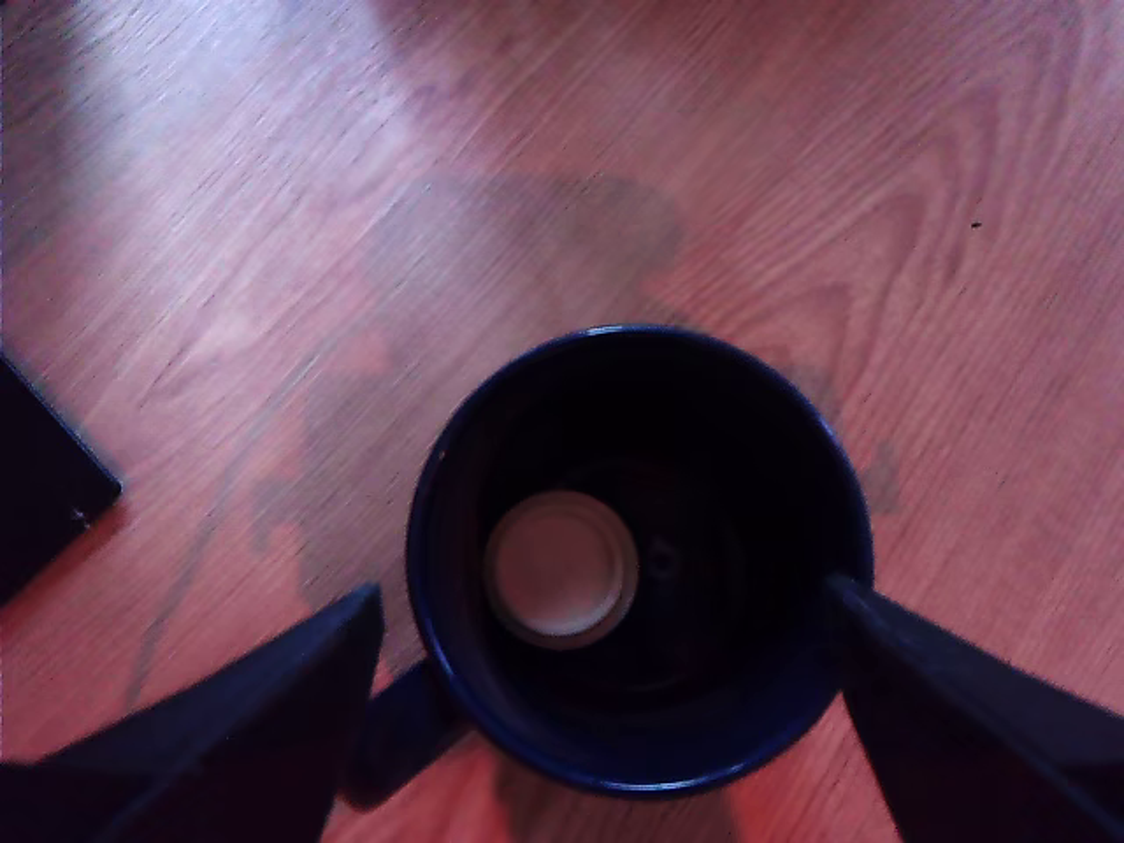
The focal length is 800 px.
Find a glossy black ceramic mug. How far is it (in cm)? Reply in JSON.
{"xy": [731, 483], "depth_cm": 20.1}
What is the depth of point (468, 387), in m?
0.246
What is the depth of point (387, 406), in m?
0.247
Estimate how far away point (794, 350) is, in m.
0.242
